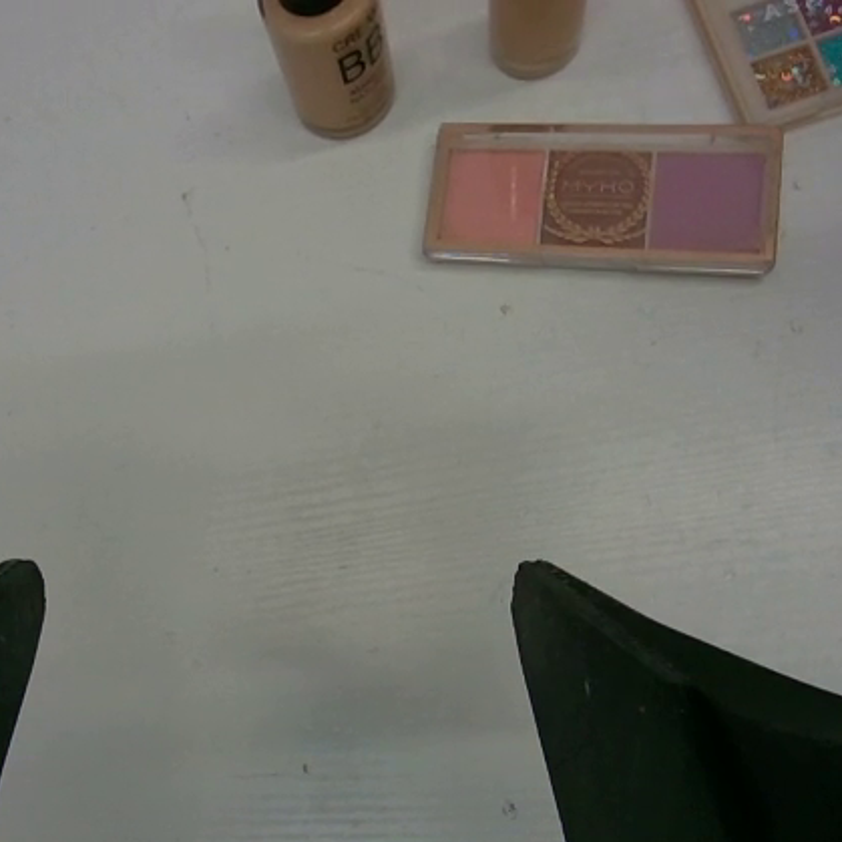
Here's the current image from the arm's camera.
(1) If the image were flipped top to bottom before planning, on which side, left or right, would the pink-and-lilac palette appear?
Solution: right
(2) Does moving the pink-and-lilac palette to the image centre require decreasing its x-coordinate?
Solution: yes
